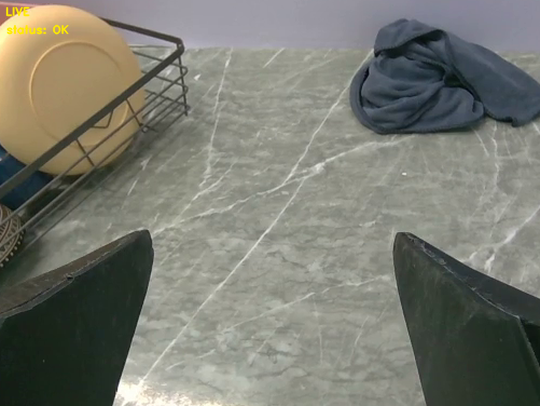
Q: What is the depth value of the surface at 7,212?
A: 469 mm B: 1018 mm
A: A
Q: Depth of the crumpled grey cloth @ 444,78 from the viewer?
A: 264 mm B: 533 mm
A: B
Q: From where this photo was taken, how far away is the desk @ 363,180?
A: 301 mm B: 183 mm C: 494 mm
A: C
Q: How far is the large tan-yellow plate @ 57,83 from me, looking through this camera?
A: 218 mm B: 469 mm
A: B
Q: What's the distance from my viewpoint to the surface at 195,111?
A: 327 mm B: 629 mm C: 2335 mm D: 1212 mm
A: B
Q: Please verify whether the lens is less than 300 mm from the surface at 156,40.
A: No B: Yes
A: A
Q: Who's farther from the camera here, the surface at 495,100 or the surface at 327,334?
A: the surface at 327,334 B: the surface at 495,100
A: B
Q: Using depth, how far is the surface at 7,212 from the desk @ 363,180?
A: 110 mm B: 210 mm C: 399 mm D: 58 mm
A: C
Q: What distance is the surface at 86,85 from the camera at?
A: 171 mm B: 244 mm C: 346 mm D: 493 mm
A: D
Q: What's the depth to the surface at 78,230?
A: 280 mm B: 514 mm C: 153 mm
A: B
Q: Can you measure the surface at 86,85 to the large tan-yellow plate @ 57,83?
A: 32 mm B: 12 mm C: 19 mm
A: A
